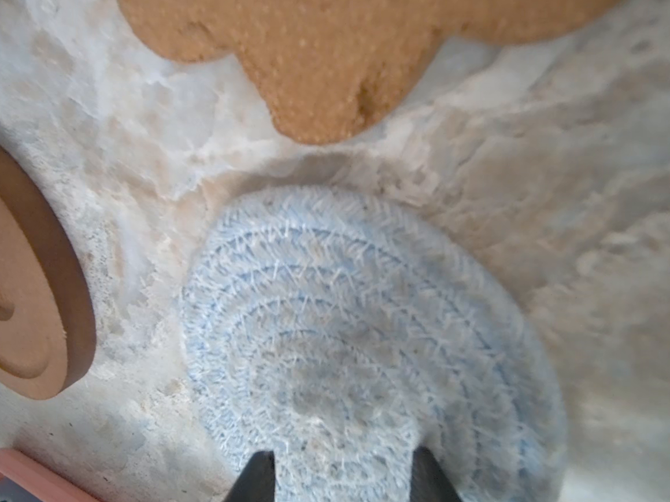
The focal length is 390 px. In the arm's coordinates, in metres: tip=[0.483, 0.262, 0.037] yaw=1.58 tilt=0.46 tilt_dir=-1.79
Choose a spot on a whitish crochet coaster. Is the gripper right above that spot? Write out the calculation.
Whitish crochet coaster: pixel (362, 349)
Where the gripper would land: (344, 445)
Error right in the image ≈ 0.004 m
Error up in the image ≈ 0.029 m
Image right, in the arm's axes = (cos(yaw), sin(yaw)) = (cos(1.58), sin(1.58)) = (-0.009, 1.000)
Image up, in the arm's axes = (-sin(yaw), cos(yaw)) = (-1.000, -0.009)
Move = error right × image right + error up × image up = 0.004 × (-0.009, 1.000) + 0.029 × (-1.000, -0.009) = (-0.029, 0.004) m
Target = tip + move = (0.483, 0.262) + (-0.029, 0.004) = (0.454, 0.266) m
Distance to move = √((-0.029)² + 0.004²) = 0.029 m
Lined up (within 0.02 m)? 0.029 ≥ 0.02, so no
